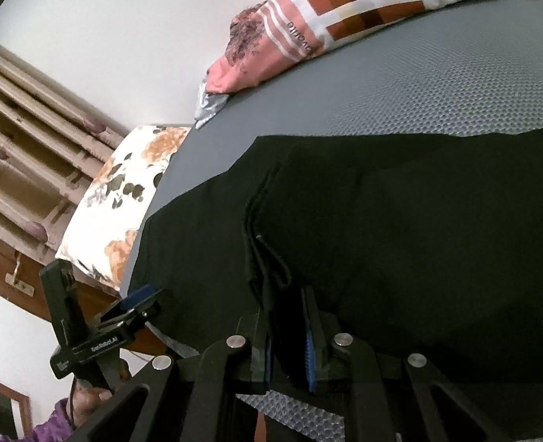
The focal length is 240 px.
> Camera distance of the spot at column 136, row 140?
Its depth is about 0.754 m.
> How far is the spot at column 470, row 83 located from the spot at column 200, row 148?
About 0.500 m, straight-line.
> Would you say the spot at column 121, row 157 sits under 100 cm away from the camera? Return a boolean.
True
